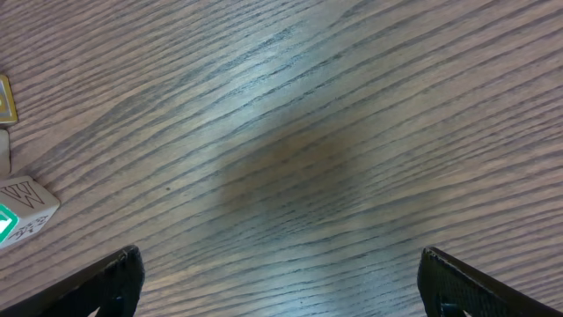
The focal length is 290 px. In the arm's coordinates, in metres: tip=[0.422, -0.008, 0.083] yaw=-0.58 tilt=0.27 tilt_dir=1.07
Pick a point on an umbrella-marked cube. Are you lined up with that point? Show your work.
Umbrella-marked cube: at (30, 205)
Going straight down, the gripper lands at: (282, 188)
Error right in the picture ≈ -0.158 m
Error up in the picture ≈ -0.010 m
Picture right, in the arm's axes = (cos(yaw), sin(yaw)) = (cos(-0.58), sin(-0.58)) = (0.836, -0.548)
Picture up, in the arm's axes = (-sin(yaw), cos(yaw)) = (0.548, 0.836)
Move = error right × picture right + error up × picture up = -0.158 × (0.836, -0.548) + (-0.010) × (0.548, 0.836) = (-0.138, 0.078) m
Goal = tip + move = (0.422, -0.008) + (-0.138, 0.078) = (0.284, 0.070) m
Length of the move = √((-0.138)² + 0.078²) = 0.159 m
Lined up (within 0.02 m)? 0.159 ≥ 0.02, so no
